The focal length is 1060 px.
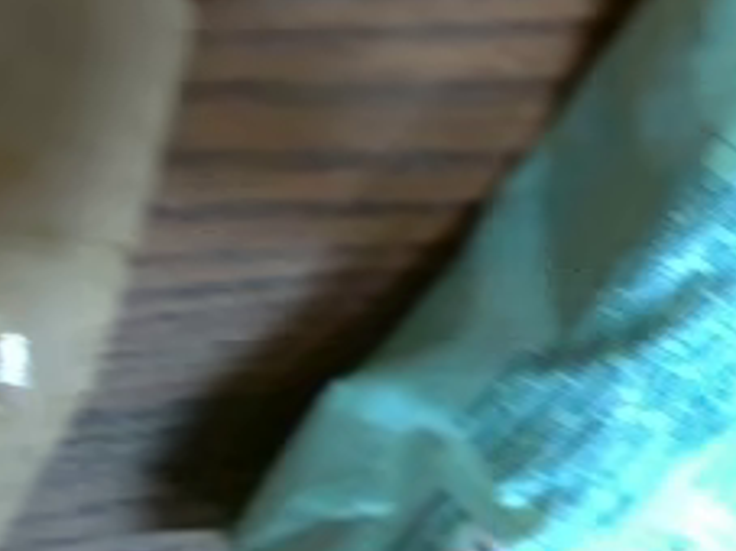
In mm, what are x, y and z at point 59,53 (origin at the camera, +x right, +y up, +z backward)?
(-27, 20, -98)

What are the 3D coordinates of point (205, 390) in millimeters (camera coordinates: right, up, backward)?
(-18, -13, -124)

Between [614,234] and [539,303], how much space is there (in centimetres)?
1.1

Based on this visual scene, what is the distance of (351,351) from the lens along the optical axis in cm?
12.6

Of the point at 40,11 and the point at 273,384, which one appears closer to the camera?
the point at 40,11

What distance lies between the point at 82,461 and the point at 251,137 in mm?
43

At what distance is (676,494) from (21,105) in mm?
73

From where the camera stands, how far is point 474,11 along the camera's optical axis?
0.111 meters

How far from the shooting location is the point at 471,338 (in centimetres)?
11.1

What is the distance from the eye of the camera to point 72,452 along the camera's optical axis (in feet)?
0.406

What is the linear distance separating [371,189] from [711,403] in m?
0.043

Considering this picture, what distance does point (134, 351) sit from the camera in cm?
12.0

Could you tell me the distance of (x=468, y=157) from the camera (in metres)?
0.118

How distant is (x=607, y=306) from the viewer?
0.100m

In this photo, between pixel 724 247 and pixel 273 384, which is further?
pixel 273 384

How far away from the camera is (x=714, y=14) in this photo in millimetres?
98

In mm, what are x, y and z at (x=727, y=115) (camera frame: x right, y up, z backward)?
(33, 15, -95)

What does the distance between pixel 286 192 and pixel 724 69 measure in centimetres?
4.7

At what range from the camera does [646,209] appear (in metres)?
0.099
